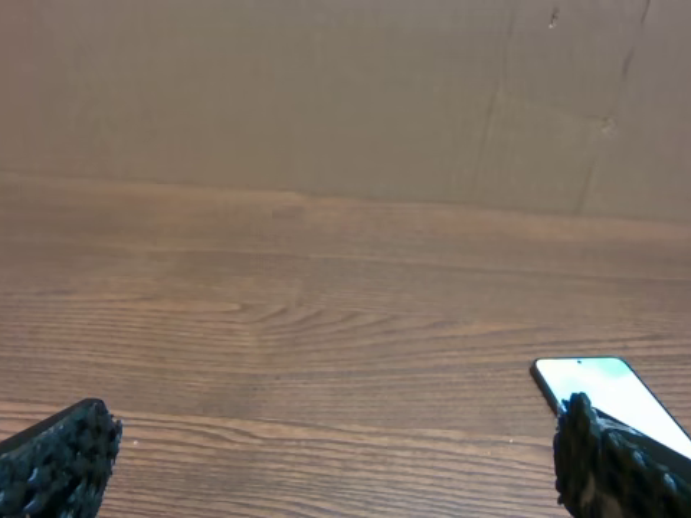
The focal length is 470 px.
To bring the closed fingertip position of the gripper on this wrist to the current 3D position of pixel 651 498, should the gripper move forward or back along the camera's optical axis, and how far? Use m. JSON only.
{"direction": "back", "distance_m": 0.024}

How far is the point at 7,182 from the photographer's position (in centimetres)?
59.3

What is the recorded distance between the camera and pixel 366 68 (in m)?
0.55

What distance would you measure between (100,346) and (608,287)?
0.46 meters

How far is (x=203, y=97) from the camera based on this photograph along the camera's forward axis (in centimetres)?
57.2

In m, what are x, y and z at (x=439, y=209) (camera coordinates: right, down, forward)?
(0.121, -0.064, 0.604)

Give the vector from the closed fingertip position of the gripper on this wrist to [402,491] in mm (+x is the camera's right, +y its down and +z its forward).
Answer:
(34, 97, 167)

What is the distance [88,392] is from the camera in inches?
12.10

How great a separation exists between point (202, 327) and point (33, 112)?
430mm

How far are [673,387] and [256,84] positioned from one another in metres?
0.52

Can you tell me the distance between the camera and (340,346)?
0.36 m

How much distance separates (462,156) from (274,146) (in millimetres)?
241

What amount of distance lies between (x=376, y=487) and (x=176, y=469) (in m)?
0.11

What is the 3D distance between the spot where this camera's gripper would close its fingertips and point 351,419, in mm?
220

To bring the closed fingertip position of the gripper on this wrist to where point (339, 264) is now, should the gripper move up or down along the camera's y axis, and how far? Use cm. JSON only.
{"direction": "up", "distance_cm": 2.9}

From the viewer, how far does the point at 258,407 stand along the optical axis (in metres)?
0.31

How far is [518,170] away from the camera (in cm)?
60.5

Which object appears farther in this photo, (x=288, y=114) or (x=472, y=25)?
(x=288, y=114)

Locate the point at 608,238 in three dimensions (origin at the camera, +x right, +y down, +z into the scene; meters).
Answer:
(0.319, -0.025, 0.567)

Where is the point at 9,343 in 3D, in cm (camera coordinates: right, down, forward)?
(-24.9, 6.2, 34.1)

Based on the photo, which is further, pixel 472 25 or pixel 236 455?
pixel 472 25

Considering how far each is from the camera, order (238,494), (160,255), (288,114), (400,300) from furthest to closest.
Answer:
(288,114), (160,255), (400,300), (238,494)

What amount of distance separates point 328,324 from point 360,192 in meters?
0.28

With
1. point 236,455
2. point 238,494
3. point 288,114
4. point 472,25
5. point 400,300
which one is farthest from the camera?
point 288,114

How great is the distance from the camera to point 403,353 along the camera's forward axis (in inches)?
14.28

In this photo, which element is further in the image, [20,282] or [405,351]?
[20,282]

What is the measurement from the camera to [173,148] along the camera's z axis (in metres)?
0.60
